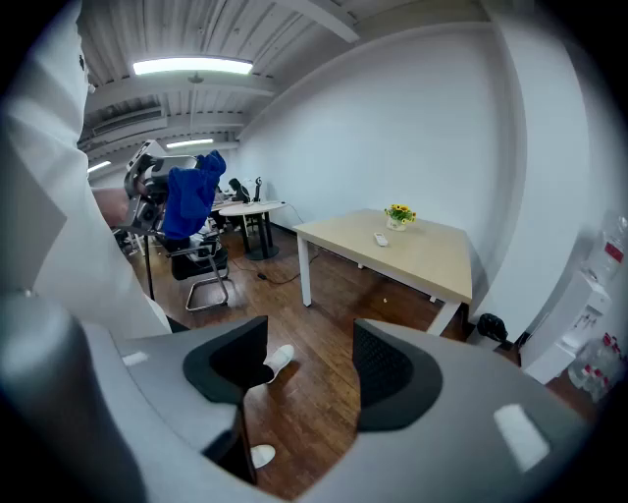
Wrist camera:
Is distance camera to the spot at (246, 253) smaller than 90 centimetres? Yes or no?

No.

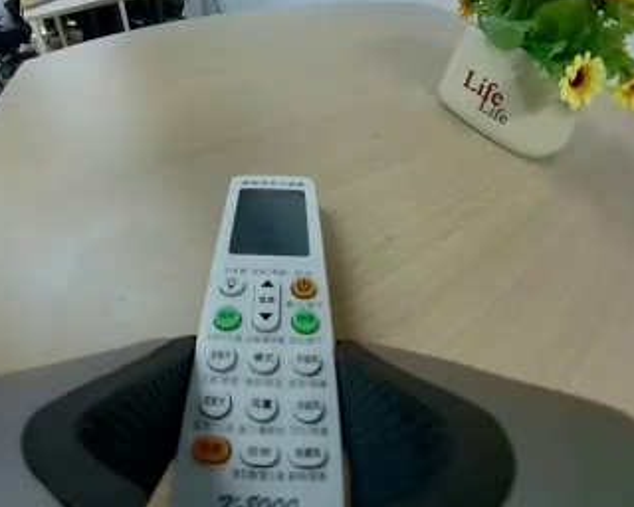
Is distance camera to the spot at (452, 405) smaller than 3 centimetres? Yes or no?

No.

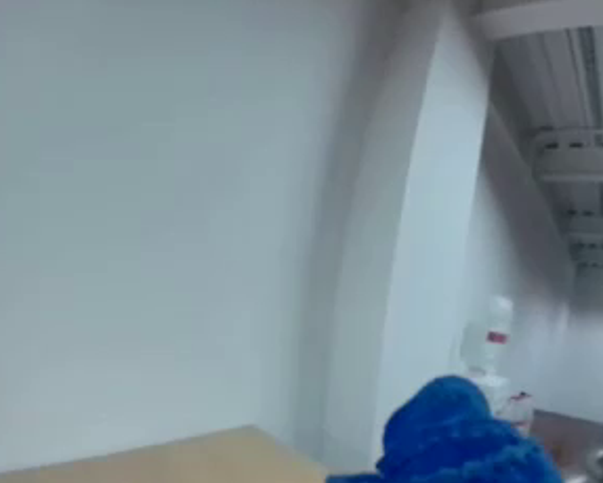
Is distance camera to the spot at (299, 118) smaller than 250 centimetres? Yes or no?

Yes.

